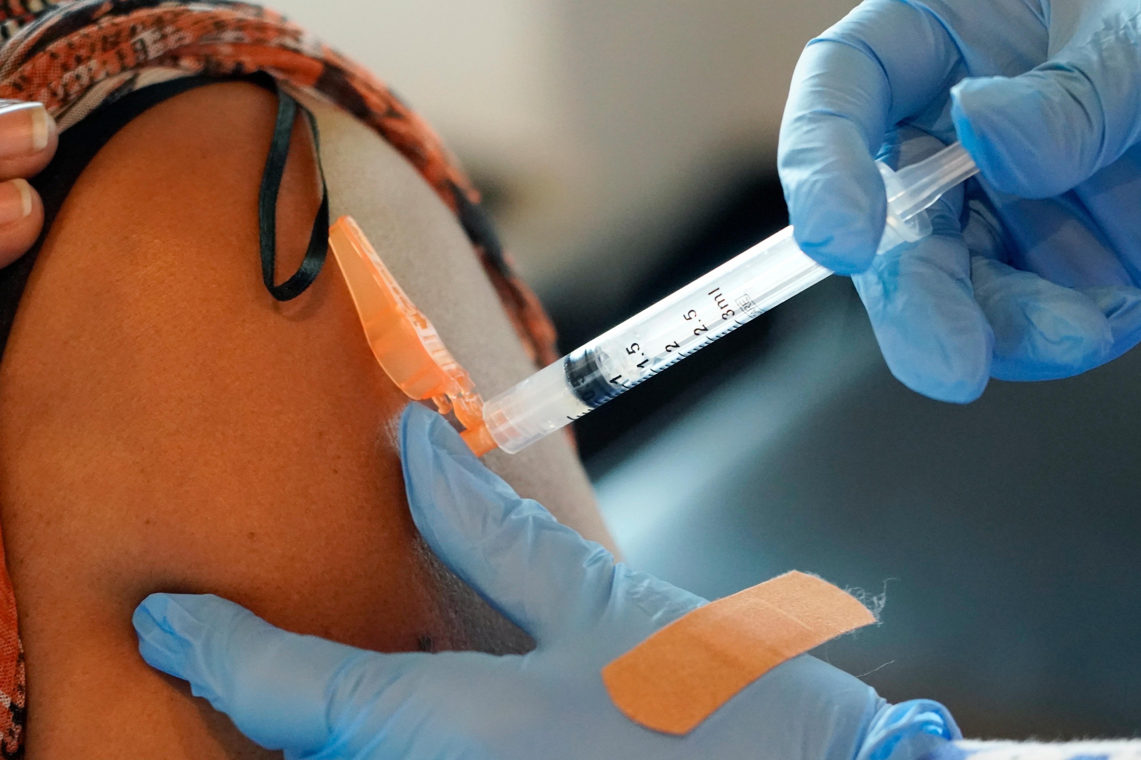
What distance is the orange needle guard from the camera at?
Answer:
~167mm
Taking depth into account, what's the distance between the black strap on shoulder at column 272, row 204 and the orange needle guard at column 406, row 335?
Answer:
~35mm
Range to the black strap on shoulder?
Answer:
~167mm
Estimate how far from the lens the spot at pixel column 1039, row 98 is.
Answer:
~159mm
Please verify whether the lens is less than 100mm from the spot at pixel column 1018, row 248.
Answer:
No
How far away does the spot at pixel column 964, row 378 sit from the point where this was shot?
Answer:
~162mm
Distance of the spot at pixel column 1054, row 135 from the lens?
Answer:
~159mm
